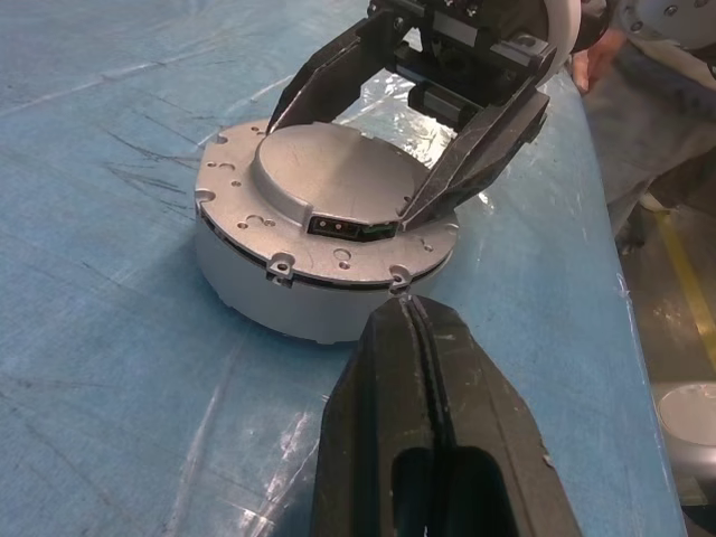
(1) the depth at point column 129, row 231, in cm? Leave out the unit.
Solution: 16.4
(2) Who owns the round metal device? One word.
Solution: Unknown
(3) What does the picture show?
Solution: A black robotic gripper holds a round, silver-grey metal device on a blue surface, with another dark gripper finger in the foreground.
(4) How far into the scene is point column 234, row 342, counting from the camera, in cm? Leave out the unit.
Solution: 14.3
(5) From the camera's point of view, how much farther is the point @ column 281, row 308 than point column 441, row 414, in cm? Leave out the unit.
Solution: 6.7
